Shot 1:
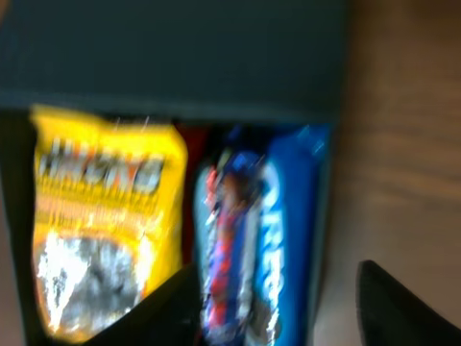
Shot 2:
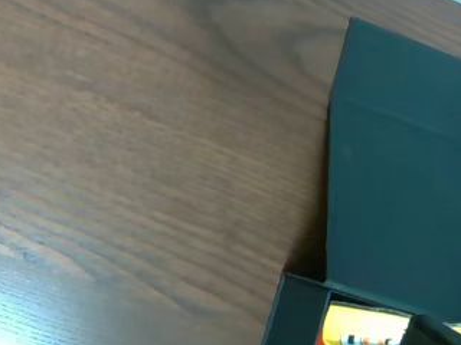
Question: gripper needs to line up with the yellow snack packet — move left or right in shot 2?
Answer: Right.

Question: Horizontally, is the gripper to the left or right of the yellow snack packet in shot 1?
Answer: Right.

